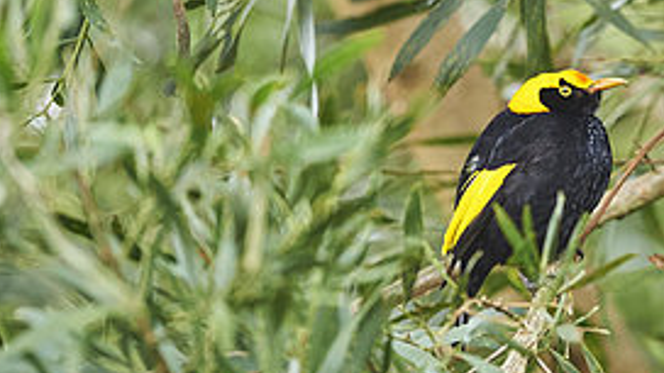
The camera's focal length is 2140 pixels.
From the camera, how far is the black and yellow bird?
101.3 cm
